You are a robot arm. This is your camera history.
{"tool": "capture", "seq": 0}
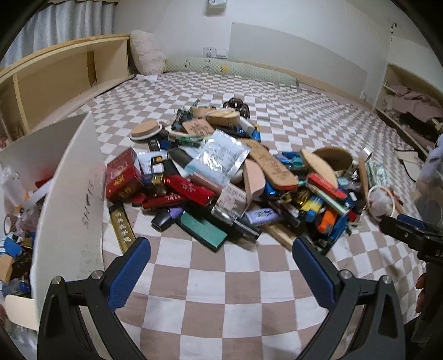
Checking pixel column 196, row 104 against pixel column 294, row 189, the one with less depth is pixel column 294, row 189.
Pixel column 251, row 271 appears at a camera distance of 178 mm.
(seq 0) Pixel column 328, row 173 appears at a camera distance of 235 mm.
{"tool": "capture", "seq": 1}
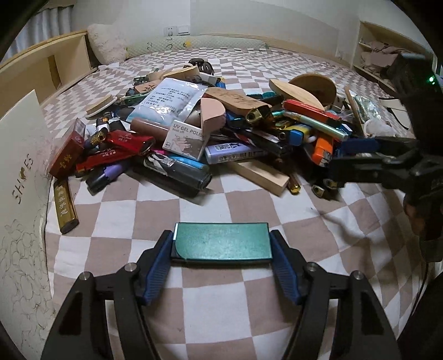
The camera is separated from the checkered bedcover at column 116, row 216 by 126 mm.
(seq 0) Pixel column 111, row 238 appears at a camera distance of 178 mm.
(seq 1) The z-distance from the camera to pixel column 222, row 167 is 167 mm.
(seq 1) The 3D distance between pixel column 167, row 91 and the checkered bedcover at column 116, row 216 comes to 161 mm.
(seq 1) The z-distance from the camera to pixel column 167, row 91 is 184 mm.
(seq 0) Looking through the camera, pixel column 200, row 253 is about 189 mm away.
